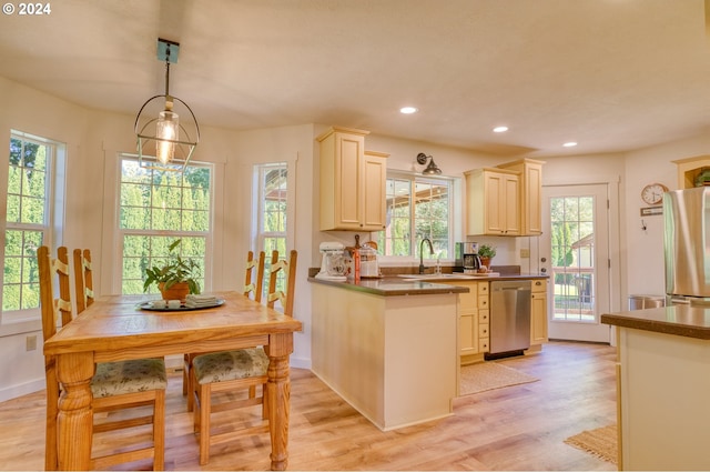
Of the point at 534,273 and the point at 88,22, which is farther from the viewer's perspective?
the point at 534,273

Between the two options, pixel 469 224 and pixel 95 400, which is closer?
pixel 95 400

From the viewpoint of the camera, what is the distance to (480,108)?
3.43m

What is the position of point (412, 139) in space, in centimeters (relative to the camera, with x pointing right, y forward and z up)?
(69, 441, 116)

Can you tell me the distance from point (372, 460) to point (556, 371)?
248 cm

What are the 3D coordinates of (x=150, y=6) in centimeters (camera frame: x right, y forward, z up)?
(-112, 201, 126)

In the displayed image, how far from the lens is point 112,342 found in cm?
153

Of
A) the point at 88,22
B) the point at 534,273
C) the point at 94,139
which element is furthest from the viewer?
the point at 534,273

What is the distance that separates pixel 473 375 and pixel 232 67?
3.34 metres

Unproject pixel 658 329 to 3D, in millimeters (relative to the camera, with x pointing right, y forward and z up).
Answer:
(1019, 1231, -313)

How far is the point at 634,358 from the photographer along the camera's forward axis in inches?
52.5

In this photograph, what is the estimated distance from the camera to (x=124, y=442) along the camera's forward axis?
7.20ft

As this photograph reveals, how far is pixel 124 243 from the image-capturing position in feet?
11.9

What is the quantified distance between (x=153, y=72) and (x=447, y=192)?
137 inches

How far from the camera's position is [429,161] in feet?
14.7

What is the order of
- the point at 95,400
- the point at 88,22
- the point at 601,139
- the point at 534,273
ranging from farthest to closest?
the point at 534,273
the point at 601,139
the point at 88,22
the point at 95,400

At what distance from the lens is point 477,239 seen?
484 centimetres

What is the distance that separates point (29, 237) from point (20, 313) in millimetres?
647

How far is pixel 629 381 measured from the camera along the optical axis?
52.7 inches

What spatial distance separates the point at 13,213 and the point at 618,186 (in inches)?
257

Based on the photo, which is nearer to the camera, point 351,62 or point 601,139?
point 351,62

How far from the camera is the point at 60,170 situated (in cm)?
332

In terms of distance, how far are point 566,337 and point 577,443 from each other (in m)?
3.09
